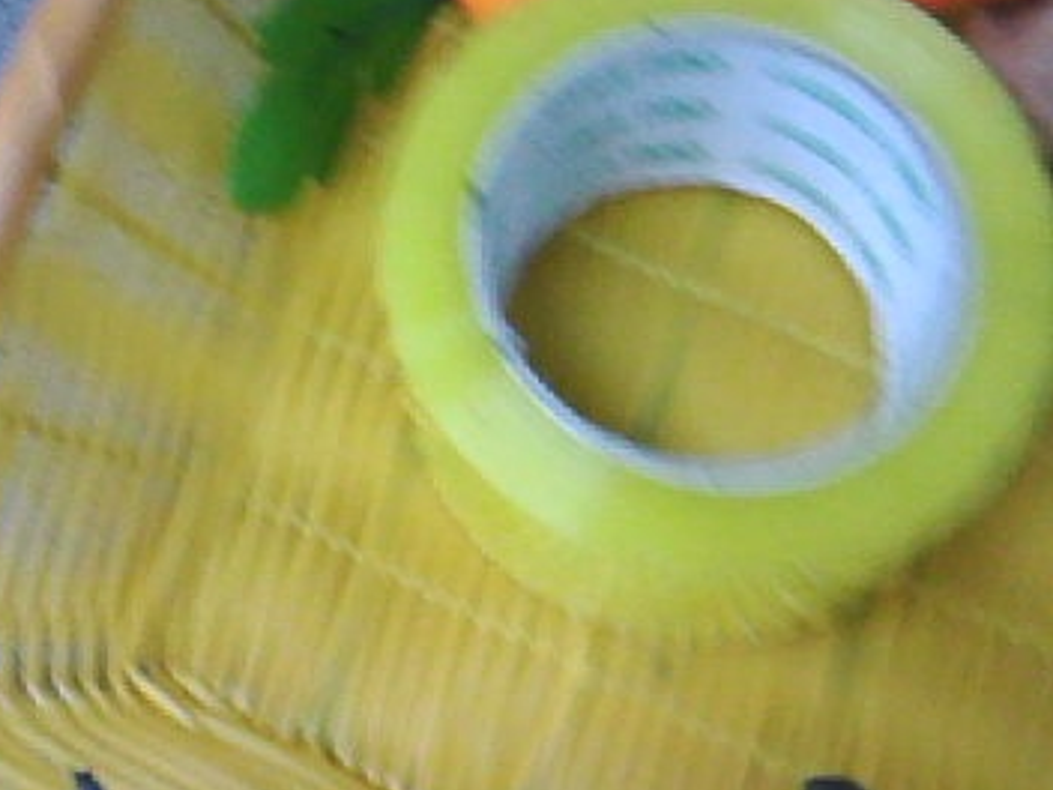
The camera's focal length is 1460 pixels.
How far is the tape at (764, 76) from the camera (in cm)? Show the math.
Real size ≈ 11.1 cm
Opposite edges: (412, 393), (1049, 175)
Apparent size = √((1049 − 412)² + (393 − 175)²) = 673 px
Depth = focal length × real size / apparent size = 1460 × 11.1 / 673 = 24.1 cm
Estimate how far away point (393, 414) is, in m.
0.29
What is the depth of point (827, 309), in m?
0.29
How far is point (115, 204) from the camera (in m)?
0.26
